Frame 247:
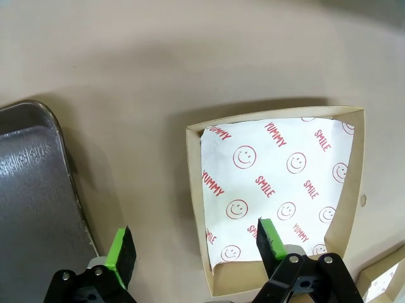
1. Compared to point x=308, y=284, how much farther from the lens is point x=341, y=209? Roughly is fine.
Just about 9 centimetres.
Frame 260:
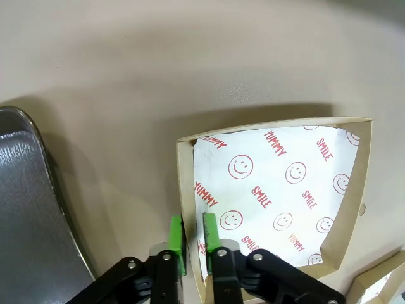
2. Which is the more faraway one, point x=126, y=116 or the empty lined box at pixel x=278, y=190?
Farther: the empty lined box at pixel x=278, y=190
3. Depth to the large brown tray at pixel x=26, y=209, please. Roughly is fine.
Around 15 centimetres.
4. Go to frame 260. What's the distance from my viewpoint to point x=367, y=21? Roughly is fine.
Roughly 14 centimetres from the viewpoint.
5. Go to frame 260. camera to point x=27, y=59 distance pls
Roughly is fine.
12 centimetres, roughly.
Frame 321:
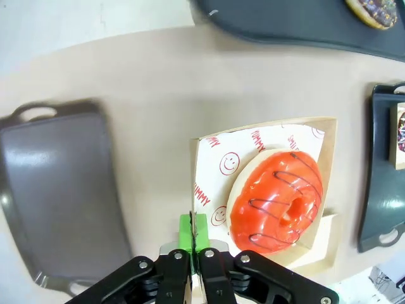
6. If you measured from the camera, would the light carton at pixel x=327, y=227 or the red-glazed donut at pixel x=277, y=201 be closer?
The red-glazed donut is in front.
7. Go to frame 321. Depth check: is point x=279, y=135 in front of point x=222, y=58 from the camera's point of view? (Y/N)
Y.
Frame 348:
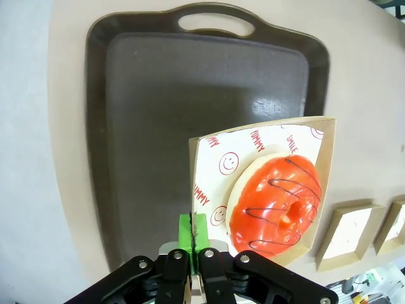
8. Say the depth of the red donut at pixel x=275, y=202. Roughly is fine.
Close to 15 centimetres.
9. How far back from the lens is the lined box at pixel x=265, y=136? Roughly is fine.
16 centimetres.
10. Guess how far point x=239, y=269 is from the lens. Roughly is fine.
9 centimetres.
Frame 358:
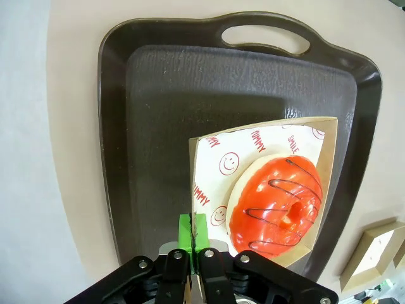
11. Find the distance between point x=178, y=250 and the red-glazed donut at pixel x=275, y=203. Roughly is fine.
Approximately 8 centimetres.
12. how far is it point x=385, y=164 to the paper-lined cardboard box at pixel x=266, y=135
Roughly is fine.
Just about 27 centimetres.
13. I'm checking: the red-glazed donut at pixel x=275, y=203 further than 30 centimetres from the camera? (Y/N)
N.
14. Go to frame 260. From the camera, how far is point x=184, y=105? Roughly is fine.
The depth is 15 centimetres.
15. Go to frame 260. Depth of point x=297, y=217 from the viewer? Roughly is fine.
Somewhere near 18 centimetres.
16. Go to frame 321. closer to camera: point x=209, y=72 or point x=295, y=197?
Closer: point x=295, y=197
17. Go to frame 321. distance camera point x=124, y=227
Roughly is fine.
Its depth is about 39 centimetres.
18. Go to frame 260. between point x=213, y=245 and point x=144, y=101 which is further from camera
Point x=144, y=101, I'd say.
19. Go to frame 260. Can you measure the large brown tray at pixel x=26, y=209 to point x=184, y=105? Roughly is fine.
About 16 centimetres.
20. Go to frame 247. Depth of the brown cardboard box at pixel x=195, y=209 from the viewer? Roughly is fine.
About 16 centimetres.
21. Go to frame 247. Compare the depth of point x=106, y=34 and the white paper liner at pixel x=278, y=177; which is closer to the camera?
Looks like point x=106, y=34.
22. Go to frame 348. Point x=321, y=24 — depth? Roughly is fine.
It's 25 centimetres away.
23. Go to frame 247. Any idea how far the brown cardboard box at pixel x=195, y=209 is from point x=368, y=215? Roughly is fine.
It comes to 21 centimetres.
